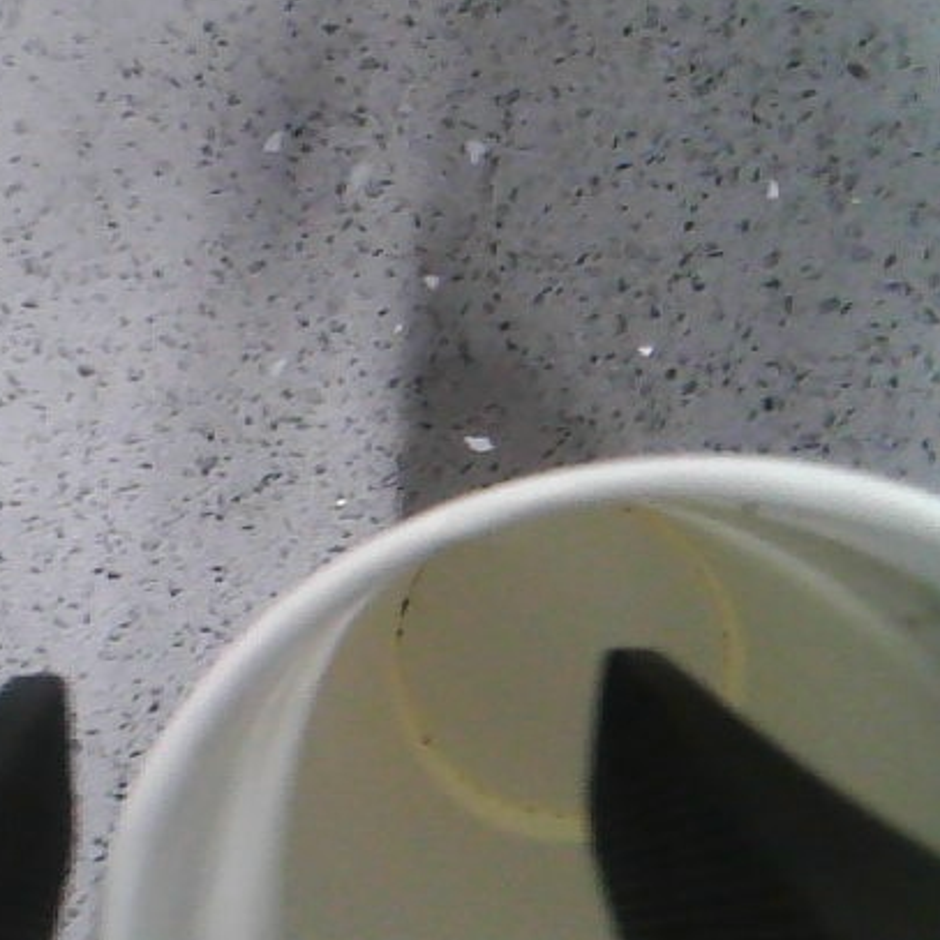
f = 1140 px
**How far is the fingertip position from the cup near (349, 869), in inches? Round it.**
Around 2 in

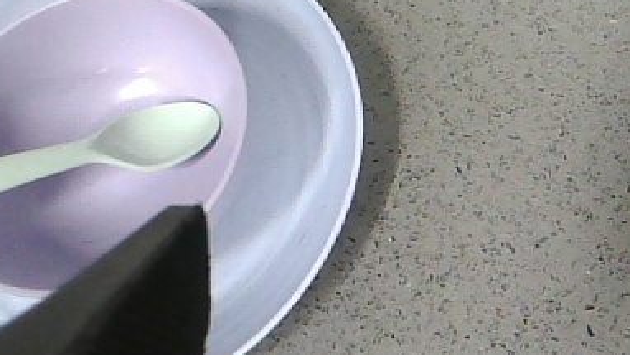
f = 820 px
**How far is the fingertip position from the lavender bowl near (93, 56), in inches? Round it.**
Around 12 in

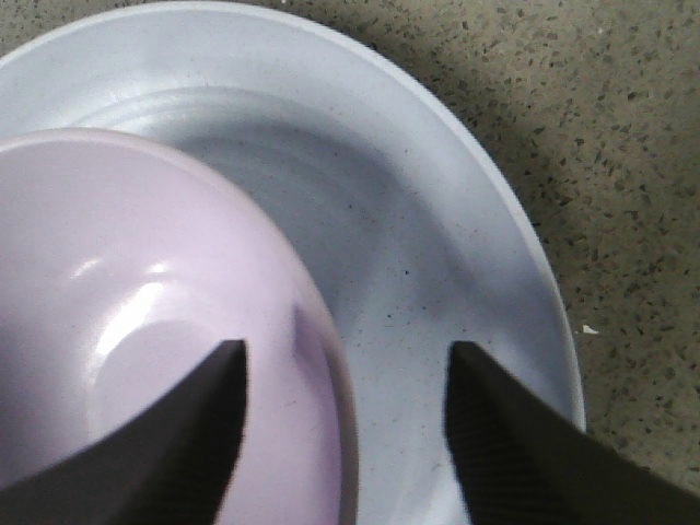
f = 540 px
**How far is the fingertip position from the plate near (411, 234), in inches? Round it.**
Around 2 in

